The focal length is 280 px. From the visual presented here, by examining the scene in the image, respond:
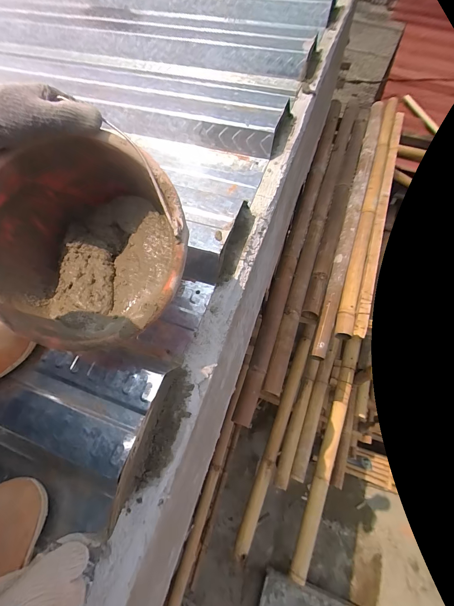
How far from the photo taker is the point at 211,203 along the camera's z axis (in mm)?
500

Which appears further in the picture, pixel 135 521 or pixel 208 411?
pixel 208 411

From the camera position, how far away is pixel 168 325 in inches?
17.77

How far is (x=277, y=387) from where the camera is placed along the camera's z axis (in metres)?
0.873

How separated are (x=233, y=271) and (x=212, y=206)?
0.119 m

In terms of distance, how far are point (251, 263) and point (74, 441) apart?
37.5 cm

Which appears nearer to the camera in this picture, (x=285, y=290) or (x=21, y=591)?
(x=21, y=591)

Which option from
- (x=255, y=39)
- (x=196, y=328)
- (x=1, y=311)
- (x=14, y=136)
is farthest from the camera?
(x=255, y=39)

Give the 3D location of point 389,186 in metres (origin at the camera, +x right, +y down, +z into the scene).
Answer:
(0.686, -0.492, 1.202)

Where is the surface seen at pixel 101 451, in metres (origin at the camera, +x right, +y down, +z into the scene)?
(-0.145, 0.173, 0.330)

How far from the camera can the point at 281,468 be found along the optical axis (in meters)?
1.208

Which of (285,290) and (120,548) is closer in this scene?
(120,548)

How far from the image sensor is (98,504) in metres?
0.348

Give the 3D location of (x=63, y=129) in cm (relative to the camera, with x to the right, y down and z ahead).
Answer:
(-17.0, -18.0, 29.5)

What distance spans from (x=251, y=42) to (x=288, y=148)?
36.1cm

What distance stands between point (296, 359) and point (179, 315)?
3.740ft

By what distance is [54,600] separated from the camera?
0.707ft

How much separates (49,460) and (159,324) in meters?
0.230

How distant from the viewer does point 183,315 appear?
1.515 feet

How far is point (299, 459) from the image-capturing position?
121.7 centimetres

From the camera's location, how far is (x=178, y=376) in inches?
16.52

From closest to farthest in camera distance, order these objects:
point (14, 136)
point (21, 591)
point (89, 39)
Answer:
1. point (21, 591)
2. point (14, 136)
3. point (89, 39)

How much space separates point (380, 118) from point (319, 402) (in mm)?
1415
